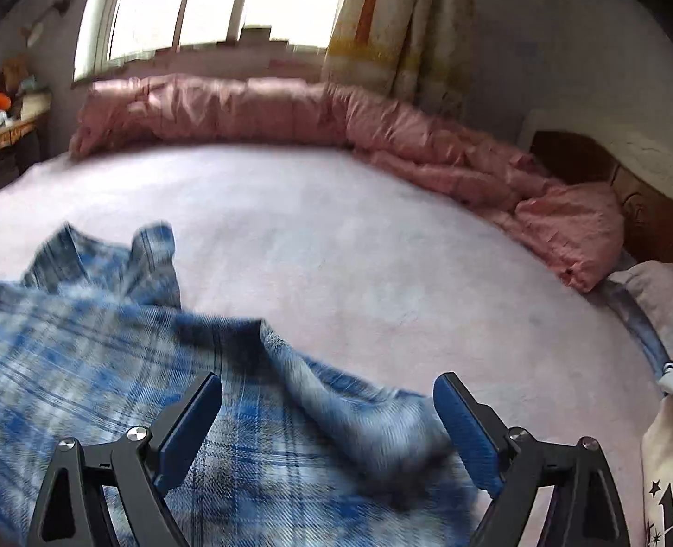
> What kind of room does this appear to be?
It appears to be a bedroom with a window and a curtain.
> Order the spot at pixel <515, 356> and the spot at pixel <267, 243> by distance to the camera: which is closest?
the spot at pixel <515, 356>
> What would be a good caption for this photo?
A two-fingered gripper reaches toward a blue plaid garment on a bed.
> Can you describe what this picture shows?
Two dark gripper fingers with blue pads are held over a blue and white plaid cloth item spread on a pale bed, with a bunched pink quilt along the far side and a bright window behind it.
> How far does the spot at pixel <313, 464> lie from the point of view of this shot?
11.4 cm
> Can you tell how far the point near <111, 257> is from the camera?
23.8 cm
